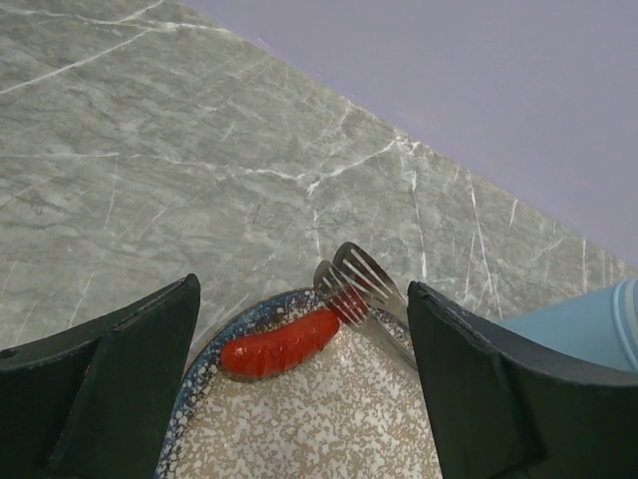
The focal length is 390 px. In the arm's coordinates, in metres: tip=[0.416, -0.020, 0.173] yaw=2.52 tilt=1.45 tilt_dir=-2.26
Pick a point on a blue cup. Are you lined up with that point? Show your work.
Blue cup: pixel (592, 326)
Spot straight below the gripper: (209, 366)
Gap right in the picture ≈ 0.267 m
Gap up in the picture ≈ 0.041 m
Picture right, in the arm's axes = (cos(yaw), sin(yaw)) = (cos(2.52), sin(2.52)) = (-0.813, 0.582)
Picture up, in the arm's axes = (-sin(yaw), cos(yaw)) = (-0.582, -0.813)
Move = gap right · picture right + gap up · picture up = 0.267 · (-0.813, 0.582) + 0.041 · (-0.582, -0.813) = (-0.241, 0.122) m
Goal = tip + move = (0.416, -0.020) + (-0.241, 0.122) = (0.175, 0.102) m
Distance to move = √((-0.241)² + 0.122²) = 0.270 m
Lined up (within 0.02 m)? 0.270 ≥ 0.02, so no
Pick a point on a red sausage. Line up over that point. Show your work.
Red sausage: pixel (262, 354)
Spot straight below the gripper: (209, 366)
Gap right in the picture ≈ 0.030 m
Gap up in the picture ≈ 0.008 m
Picture right, in the arm's axes = (cos(yaw), sin(yaw)) = (cos(2.52), sin(2.52)) = (-0.813, 0.582)
Picture up, in the arm's axes = (-sin(yaw), cos(yaw)) = (-0.582, -0.813)
Move = gap right · picture right + gap up · picture up = 0.030 · (-0.813, 0.582) + 0.008 · (-0.582, -0.813) = (-0.029, 0.011) m
Goal = tip + move = (0.416, -0.020) + (-0.029, 0.011) = (0.387, -0.009) m
Distance to move = √((-0.029)² + 0.011²) = 0.031 m
Already lined up (within 0.02 m)? 0.031 ≥ 0.02, so no
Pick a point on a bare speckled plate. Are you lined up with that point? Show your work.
Bare speckled plate: pixel (344, 414)
Spot straight below the gripper: (209, 366)
Gap right in the picture ≈ 0.106 m
Gap up in the picture ≈ -0.020 m
Picture right, in the arm's axes = (cos(yaw), sin(yaw)) = (cos(2.52), sin(2.52)) = (-0.813, 0.582)
Picture up, in the arm's axes = (-sin(yaw), cos(yaw)) = (-0.582, -0.813)
Move = gap right · picture right + gap up · picture up = 0.106 · (-0.813, 0.582) + (-0.020) · (-0.582, -0.813) = (-0.075, 0.078) m
Goal = tip + move = (0.416, -0.020) + (-0.075, 0.078) = (0.341, 0.058) m
Distance to move = √((-0.075)² + 0.078²) = 0.108 m
Lined up (within 0.02 m)? 0.108 ≥ 0.02, so no
